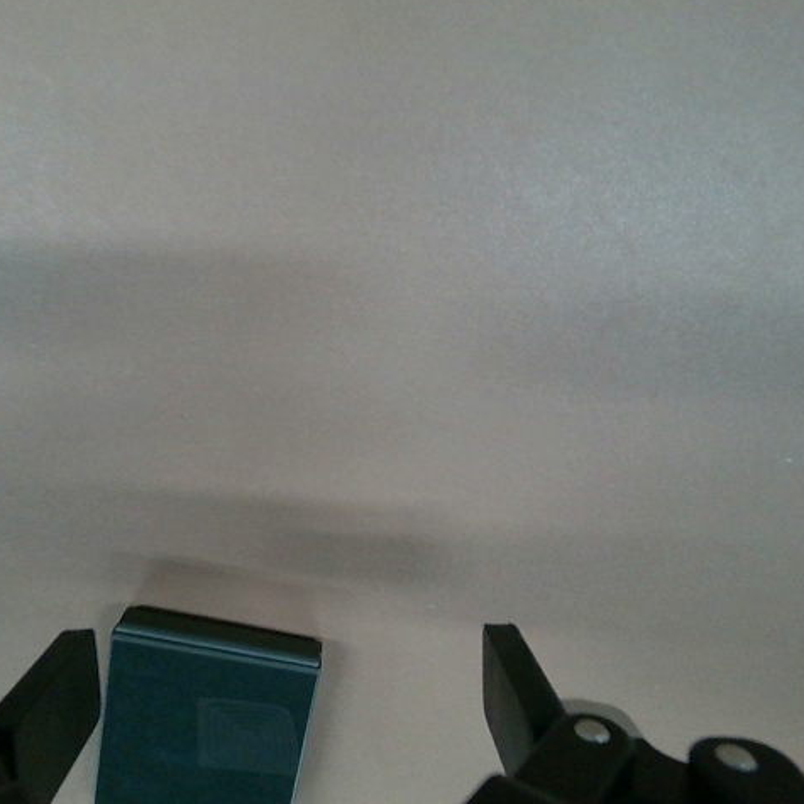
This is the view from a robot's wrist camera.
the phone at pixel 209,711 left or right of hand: Left
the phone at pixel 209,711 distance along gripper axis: 51 millimeters
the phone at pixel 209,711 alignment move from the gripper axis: Left 31 millimeters and down 51 millimeters
